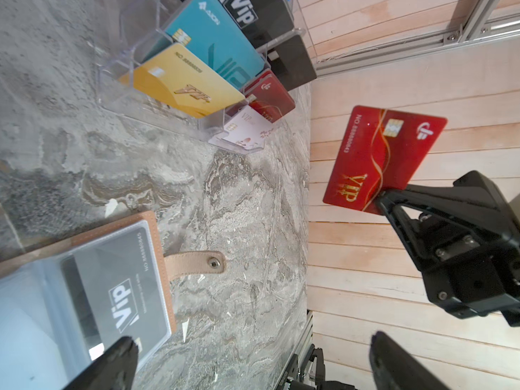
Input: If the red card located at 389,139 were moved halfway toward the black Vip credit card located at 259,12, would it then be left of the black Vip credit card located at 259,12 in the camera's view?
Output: no
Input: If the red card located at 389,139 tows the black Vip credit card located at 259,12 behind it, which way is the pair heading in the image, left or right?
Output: right
